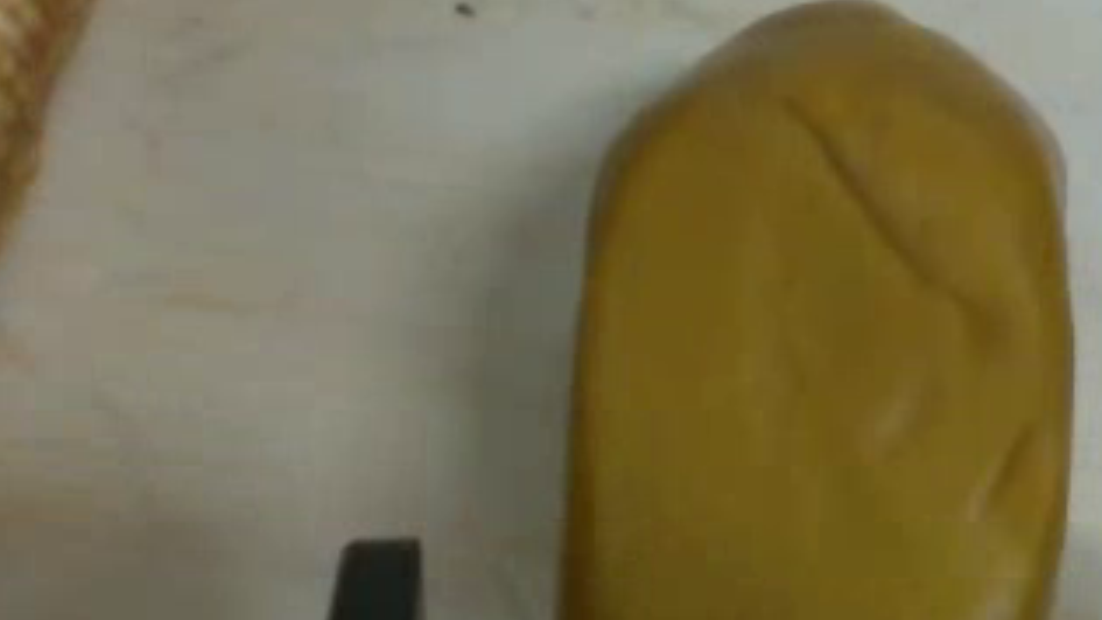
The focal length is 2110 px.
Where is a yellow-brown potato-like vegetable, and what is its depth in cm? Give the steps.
Pixel: (823, 408)
Endpoints: (571, 446), (1063, 480)
Apparent span = sqrt((1063 - 571)**2 + (480 - 446)**2) = 493 px
True span ~ 4.5 cm
Distance from the camera = focal length * true span / apparent span = 2110 * 4.5 / 493 = 19.3 cm
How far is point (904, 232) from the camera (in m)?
0.198
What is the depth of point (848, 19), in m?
0.214
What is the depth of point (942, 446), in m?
0.191
